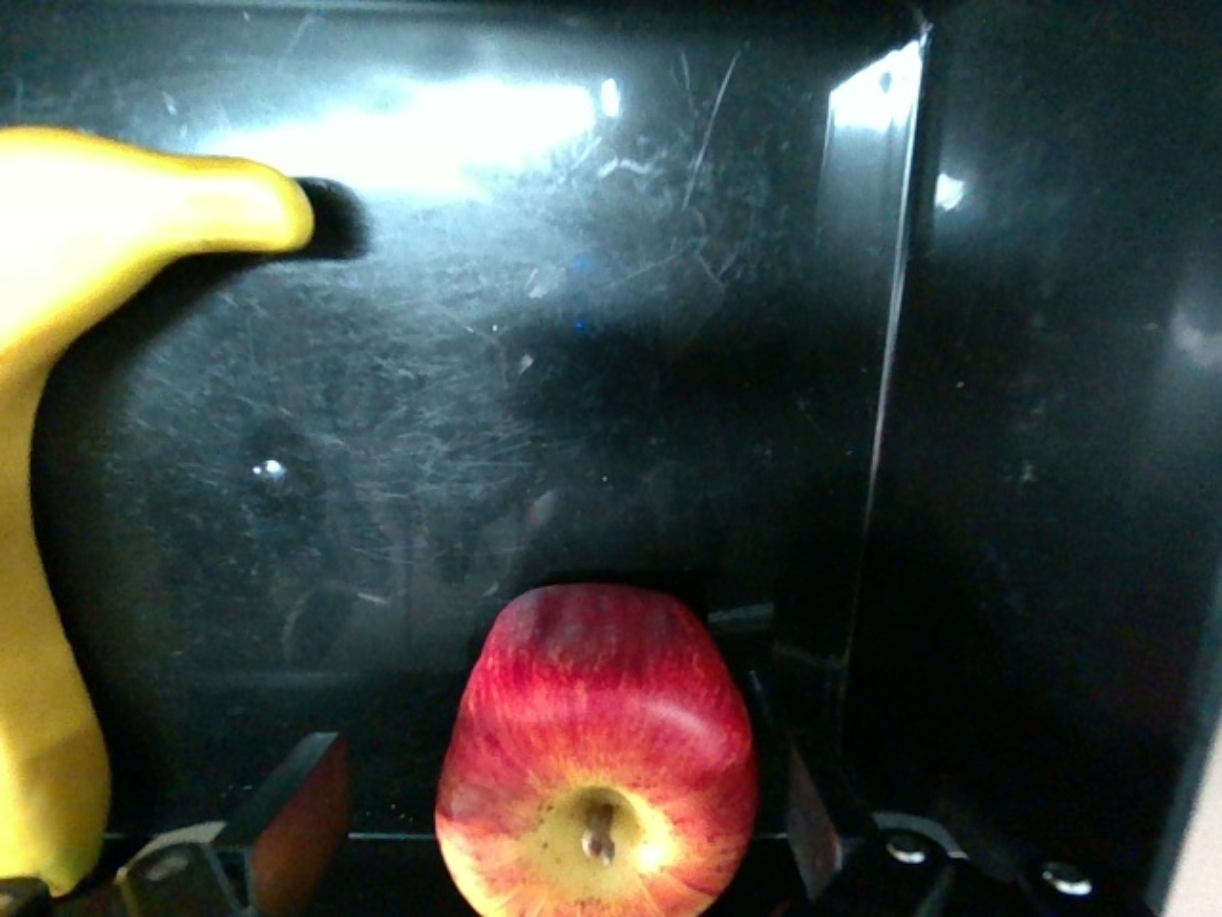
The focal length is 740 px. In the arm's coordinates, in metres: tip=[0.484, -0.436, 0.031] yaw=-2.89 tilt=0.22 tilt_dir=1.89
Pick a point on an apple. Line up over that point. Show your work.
Apple: pixel (600, 788)
Where the gripper would land: (570, 746)
Offset right in the picture ≈ 0.007 m
Offset up in the picture ≈ 0.010 m (as if seen from straight overhead; perspective puts the point's pixel below the landing spot)
Picture right, in the arm's axes = (cos(yaw), sin(yaw)) = (cos(-2.89), sin(-2.89)) = (-0.969, -0.249)
Picture up, in the arm's axes = (-sin(yaw), cos(yaw)) = (0.249, -0.969)
Move = offset right × picture right + offset up × picture up = 0.007 × (-0.969, -0.249) + 0.010 × (0.249, -0.969) = (-0.004, -0.011) m
Target = tip + move = (0.484, -0.436) + (-0.004, -0.011) = (0.480, -0.447) m
Distance to move = √((-0.004)² + (-0.011)²) = 0.012 m
Already lined up (within 0.02 m)? 0.012 < 0.02, so yes
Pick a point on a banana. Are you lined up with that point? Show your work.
Banana: pixel (100, 211)
Where the gripper would land: (570, 746)
Offset right in the picture ≈ -0.083 m
Offset up in the picture ≈ 0.115 m
Picture right, in the arm's axes = (cos(yaw), sin(yaw)) = (cos(-2.89), sin(-2.89)) = (-0.969, -0.249)
Picture up, in the arm's axes = (-sin(yaw), cos(yaw)) = (0.249, -0.969)
Move = offset right × picture right + offset up × picture up = -0.083 × (-0.969, -0.249) + 0.115 × (0.249, -0.969) = (0.109, -0.091) m
Target = tip + move = (0.484, -0.436) + (0.109, -0.091) = (0.593, -0.527) m
Distance to move = √(0.109² + (-0.091)²) = 0.142 m
Lined up (within 0.02 m)? 0.142 ≥ 0.02, so no
